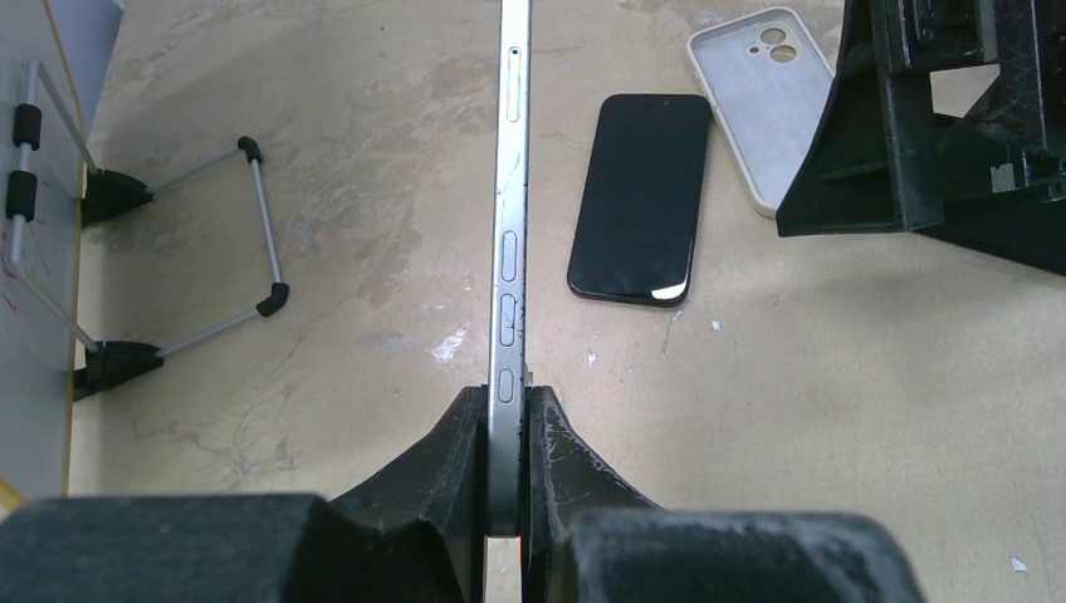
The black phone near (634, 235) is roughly 7.0 centimetres across.
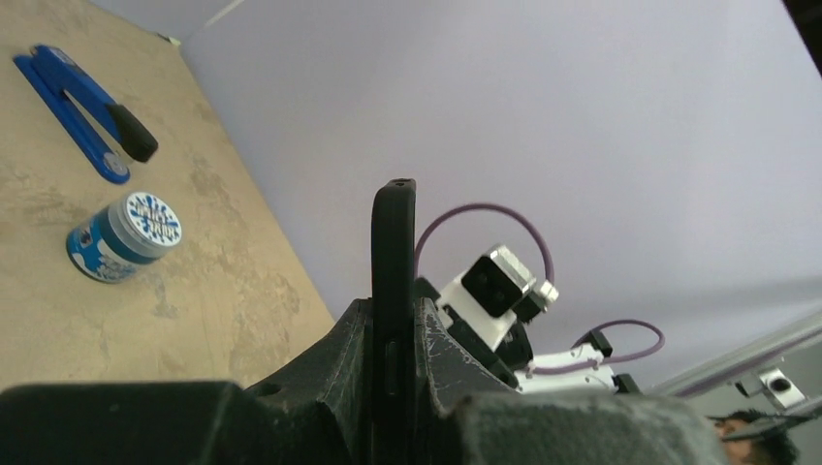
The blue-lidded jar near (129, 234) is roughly 5.9 centimetres across.
